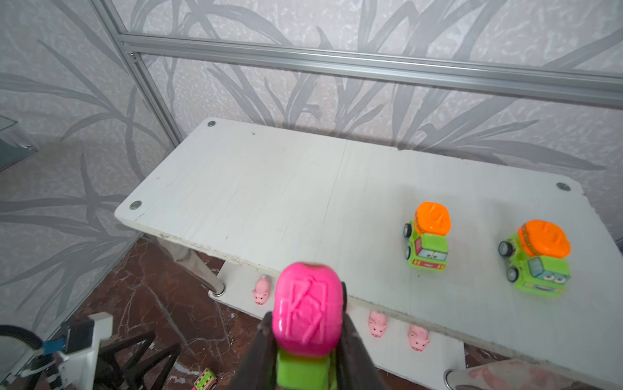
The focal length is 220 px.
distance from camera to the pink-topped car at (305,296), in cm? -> Roughly 7.4 cm.
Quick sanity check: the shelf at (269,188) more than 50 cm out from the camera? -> No.
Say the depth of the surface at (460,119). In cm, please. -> Roughly 42.9 cm.
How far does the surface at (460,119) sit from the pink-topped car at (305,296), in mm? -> Roughly 501 mm.
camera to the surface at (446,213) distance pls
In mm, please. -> Roughly 192 mm.
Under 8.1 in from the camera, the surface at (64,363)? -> No.
